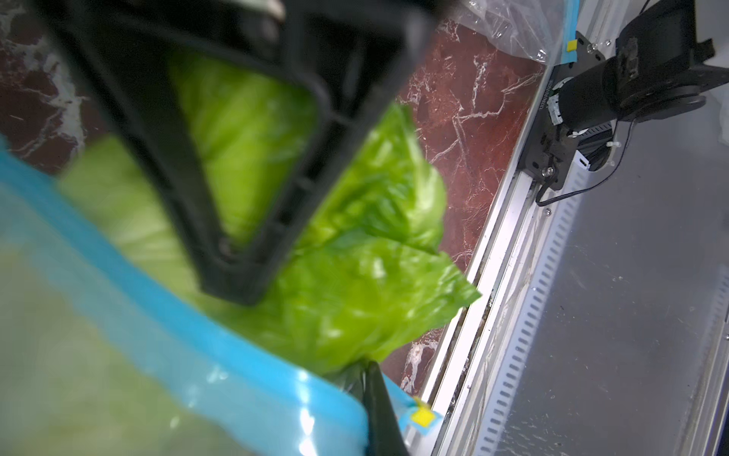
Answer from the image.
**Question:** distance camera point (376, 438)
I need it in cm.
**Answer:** 6.2 centimeters

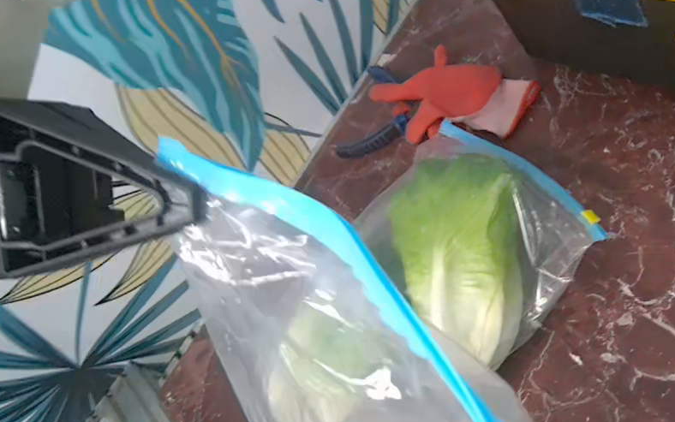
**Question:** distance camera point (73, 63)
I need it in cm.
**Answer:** 74.4 centimeters

